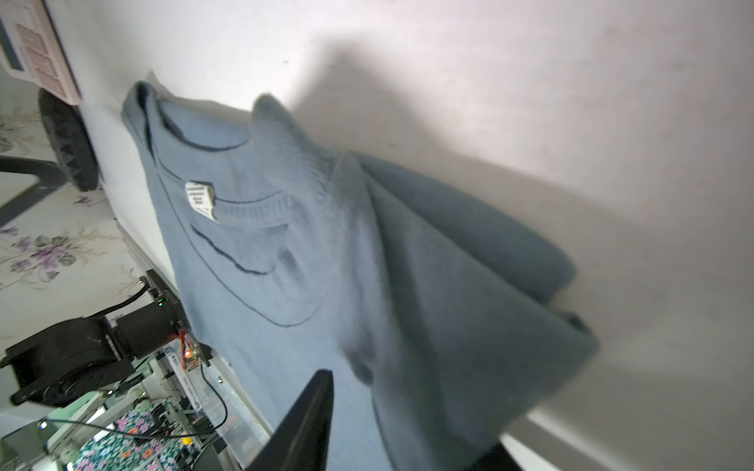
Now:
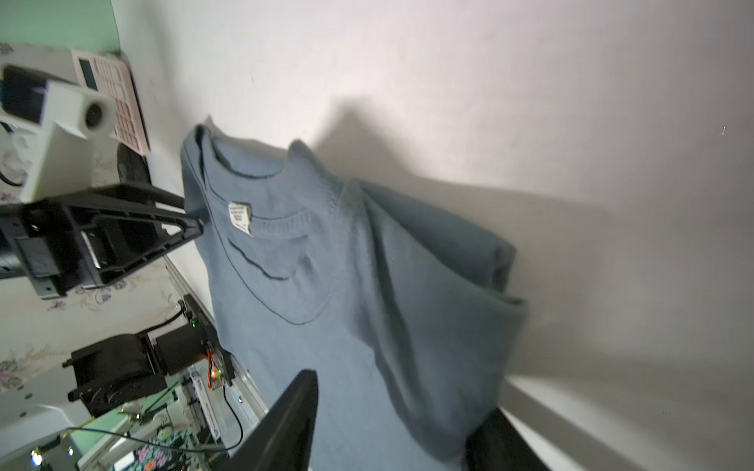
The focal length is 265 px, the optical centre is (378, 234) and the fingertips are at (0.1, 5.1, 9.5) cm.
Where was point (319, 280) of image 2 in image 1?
[305, 280]
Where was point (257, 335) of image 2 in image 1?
[235, 331]
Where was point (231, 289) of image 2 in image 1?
[199, 280]
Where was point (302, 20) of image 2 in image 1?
out of view
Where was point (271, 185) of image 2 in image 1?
[236, 159]
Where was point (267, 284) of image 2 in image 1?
[241, 278]
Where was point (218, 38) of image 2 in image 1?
out of view
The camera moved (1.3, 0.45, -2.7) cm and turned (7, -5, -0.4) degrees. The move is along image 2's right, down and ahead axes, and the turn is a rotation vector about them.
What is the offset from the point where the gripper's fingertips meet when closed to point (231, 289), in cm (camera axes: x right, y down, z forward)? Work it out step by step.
Same point in image 1: (199, 280)
Lens distortion: small, but non-square pixels can throw off triangulation
Estimated depth ≈ 22.8 cm
Right of the camera ≈ -12.8 cm
Down from the camera ≈ 4.5 cm
From the fingertips = (right, down, depth) - fingertips = (-12.8, 4.5, 22.8) - (0.1, 5.1, 9.5) = (-12.9, -0.6, 13.3) cm
Between the fingers? no
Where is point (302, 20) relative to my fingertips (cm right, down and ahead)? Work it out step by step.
Same point in image 1: out of view, so can't triangulate
Estimated depth ≈ 10.3 cm
Right of the camera ≈ -3.0 cm
Down from the camera ≈ -7.8 cm
From the fingertips = (right, down, depth) - fingertips = (-3.0, -7.8, 10.3) - (0.1, 5.1, 9.5) = (-3.1, -12.9, 0.8) cm
Between the fingers? no
